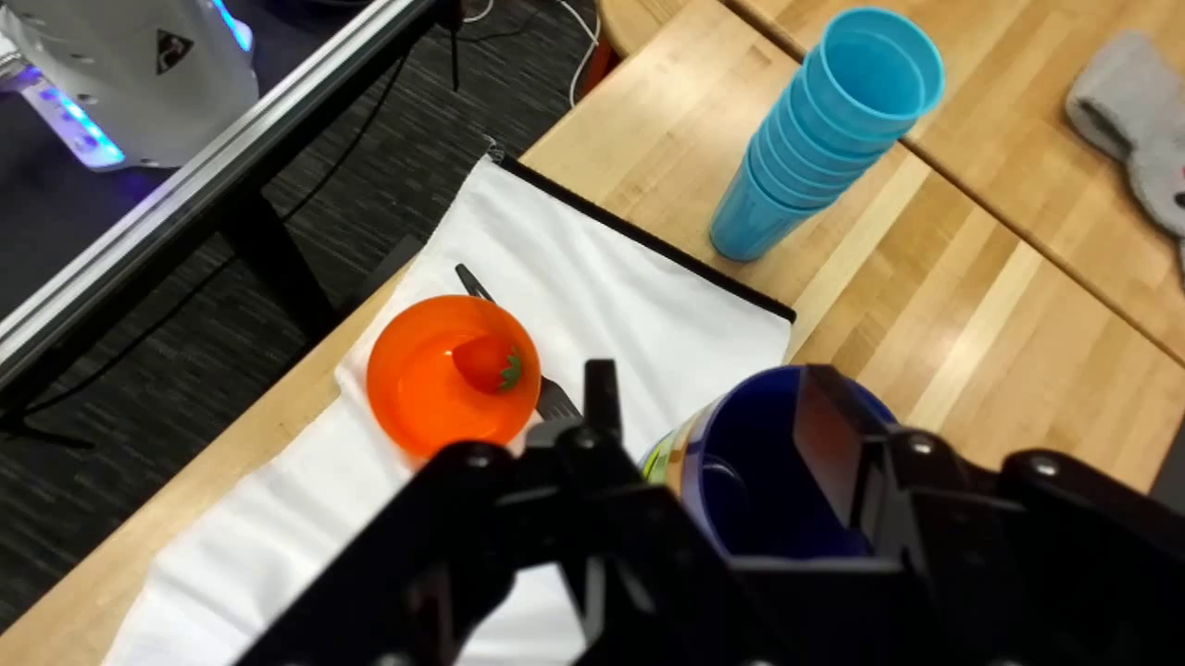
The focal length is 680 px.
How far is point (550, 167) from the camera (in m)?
0.586
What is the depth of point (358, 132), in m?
1.599
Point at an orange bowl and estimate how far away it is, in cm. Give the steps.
Location: (417, 398)
Opposite edges: (365, 399), (537, 352)
Apparent span = sqrt((537 - 365)^2 + (399 - 352)^2) = 178 px
Real span ≈ 12.2 cm
Depth = focal length * real span / apparent span = 680 * 12.2 / 178 = 46.6 cm
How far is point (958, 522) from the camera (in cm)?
9.5
